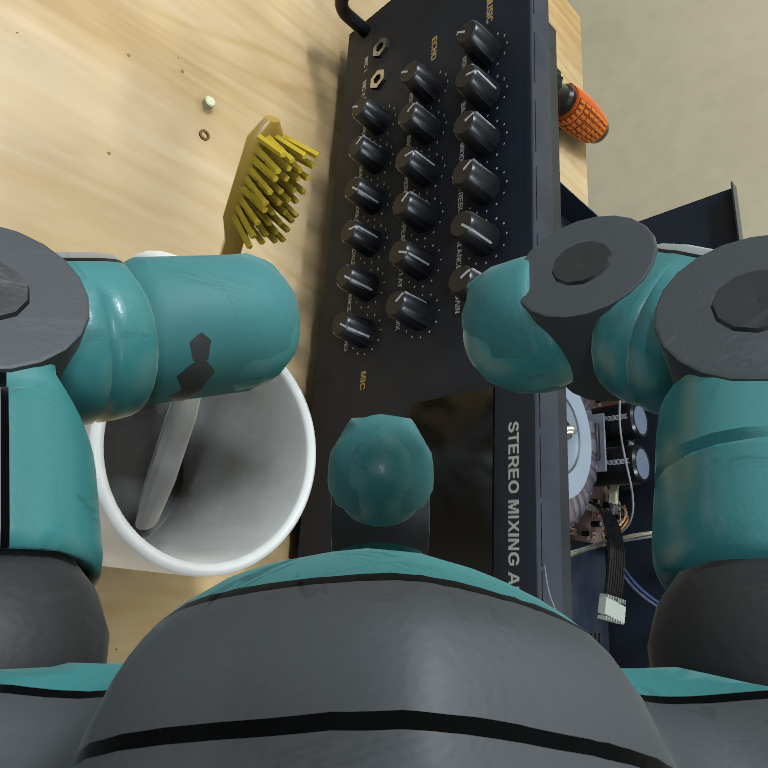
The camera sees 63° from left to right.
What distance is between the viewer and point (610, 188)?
1.133 metres

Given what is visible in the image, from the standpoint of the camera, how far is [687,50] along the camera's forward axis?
1107mm

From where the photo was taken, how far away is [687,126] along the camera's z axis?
1059 mm

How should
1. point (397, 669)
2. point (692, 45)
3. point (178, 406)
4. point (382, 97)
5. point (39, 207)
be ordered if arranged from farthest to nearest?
point (692, 45), point (382, 97), point (39, 207), point (178, 406), point (397, 669)

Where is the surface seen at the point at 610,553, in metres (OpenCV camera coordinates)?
(0.155, 0.116, 0.432)

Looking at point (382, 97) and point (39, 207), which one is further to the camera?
point (382, 97)

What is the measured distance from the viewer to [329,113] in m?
0.408

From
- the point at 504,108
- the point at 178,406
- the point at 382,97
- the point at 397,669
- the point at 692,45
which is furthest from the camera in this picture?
the point at 692,45

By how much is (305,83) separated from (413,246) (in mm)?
175

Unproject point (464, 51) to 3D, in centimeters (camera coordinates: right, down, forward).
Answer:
(3.9, -16.1, 30.6)

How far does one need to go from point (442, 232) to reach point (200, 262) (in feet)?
0.728

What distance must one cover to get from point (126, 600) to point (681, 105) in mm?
1170

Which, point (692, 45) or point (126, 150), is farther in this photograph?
point (692, 45)

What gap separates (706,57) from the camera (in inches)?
42.33

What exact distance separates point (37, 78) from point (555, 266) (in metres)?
0.280

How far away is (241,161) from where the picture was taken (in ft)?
0.518

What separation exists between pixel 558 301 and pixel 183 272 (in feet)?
0.178

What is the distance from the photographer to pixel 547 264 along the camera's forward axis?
0.097 meters

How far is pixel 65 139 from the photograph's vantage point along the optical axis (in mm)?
281

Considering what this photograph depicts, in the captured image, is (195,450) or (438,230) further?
(438,230)

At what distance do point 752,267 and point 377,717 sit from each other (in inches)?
2.86

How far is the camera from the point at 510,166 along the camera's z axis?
28.2 centimetres

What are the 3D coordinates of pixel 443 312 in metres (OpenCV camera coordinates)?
(0.027, -0.033, 0.288)
